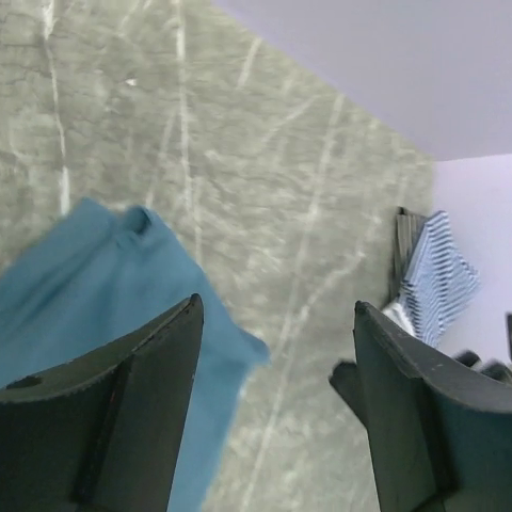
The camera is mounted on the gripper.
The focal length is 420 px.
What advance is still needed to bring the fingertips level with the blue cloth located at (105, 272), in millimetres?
72
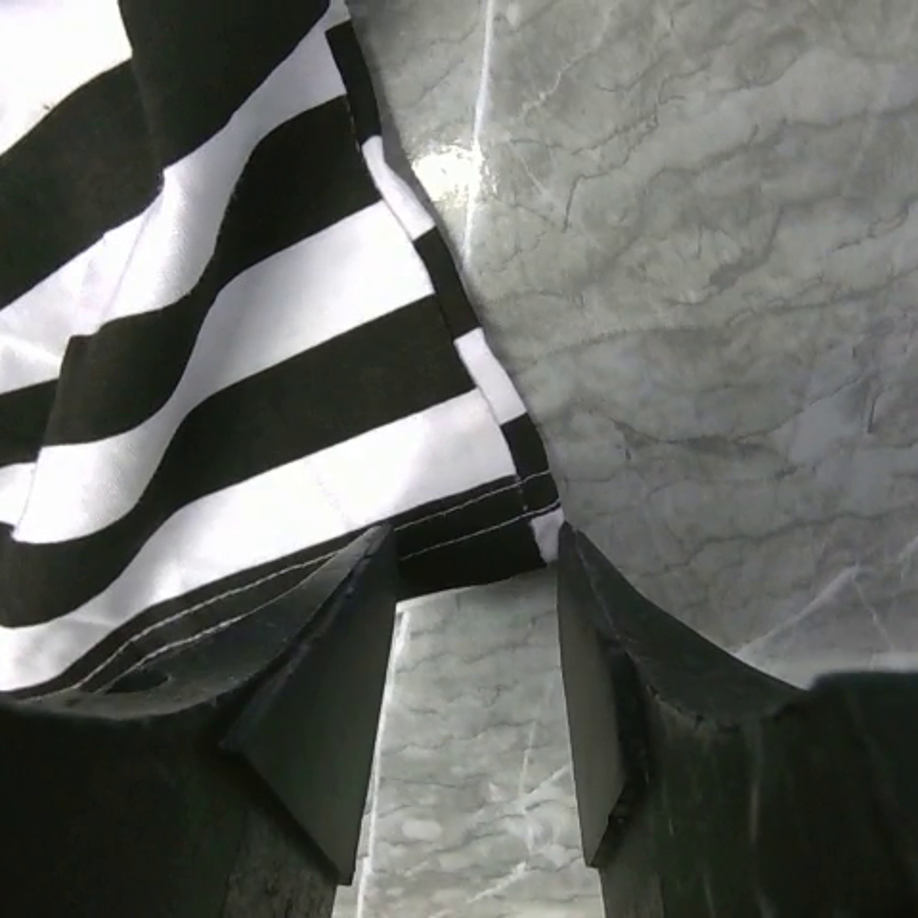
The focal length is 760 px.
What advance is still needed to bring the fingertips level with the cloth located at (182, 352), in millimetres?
21
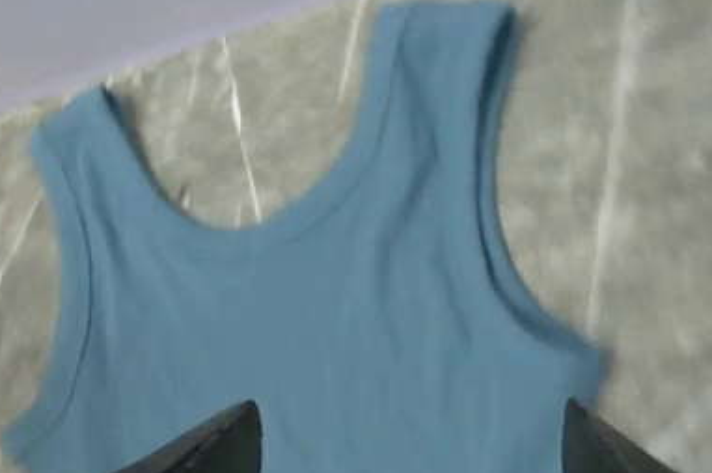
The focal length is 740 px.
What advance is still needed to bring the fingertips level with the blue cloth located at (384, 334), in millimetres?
152
